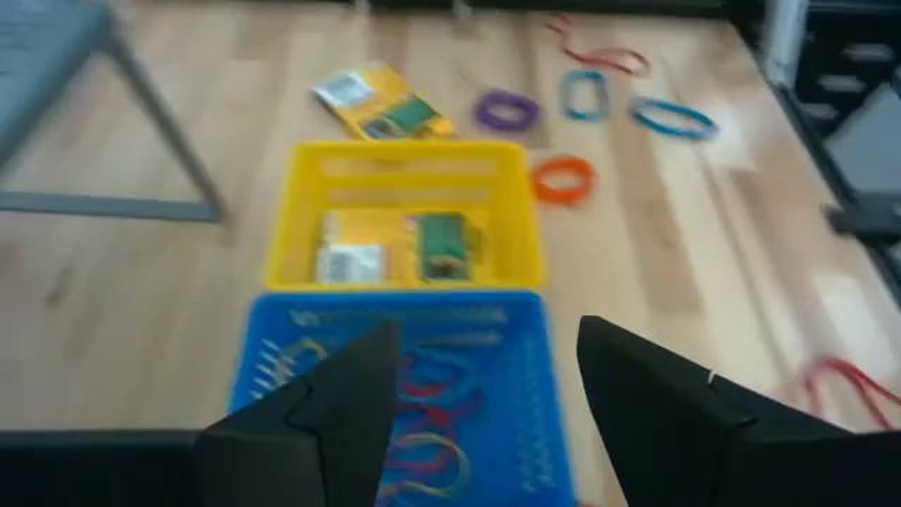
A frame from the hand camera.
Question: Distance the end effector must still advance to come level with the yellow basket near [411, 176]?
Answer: About 22.7 centimeters.

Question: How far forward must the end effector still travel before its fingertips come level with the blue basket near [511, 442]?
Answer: About 10.7 centimeters.

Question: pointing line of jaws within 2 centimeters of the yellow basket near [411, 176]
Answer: No.

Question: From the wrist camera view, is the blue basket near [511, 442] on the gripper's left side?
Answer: No.

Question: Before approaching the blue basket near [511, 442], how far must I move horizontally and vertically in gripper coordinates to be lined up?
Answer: 2.2 centimeters right, 12.9 centimeters down.

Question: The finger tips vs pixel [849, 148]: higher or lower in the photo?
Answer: Lower.

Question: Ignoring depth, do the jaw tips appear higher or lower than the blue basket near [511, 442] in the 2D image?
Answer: Higher.

